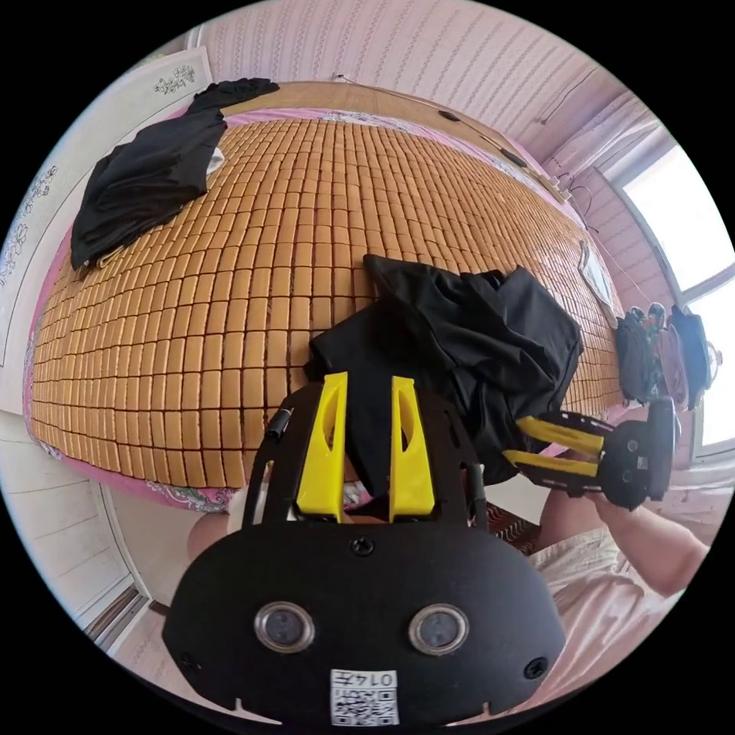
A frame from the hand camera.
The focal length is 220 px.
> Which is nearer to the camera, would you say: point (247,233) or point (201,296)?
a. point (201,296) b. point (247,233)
a
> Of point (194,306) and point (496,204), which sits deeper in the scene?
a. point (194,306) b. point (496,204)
b
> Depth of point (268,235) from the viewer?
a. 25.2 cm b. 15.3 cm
a
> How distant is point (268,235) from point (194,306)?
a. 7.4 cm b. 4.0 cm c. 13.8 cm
c
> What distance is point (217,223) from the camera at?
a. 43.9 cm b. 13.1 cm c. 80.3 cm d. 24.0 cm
d
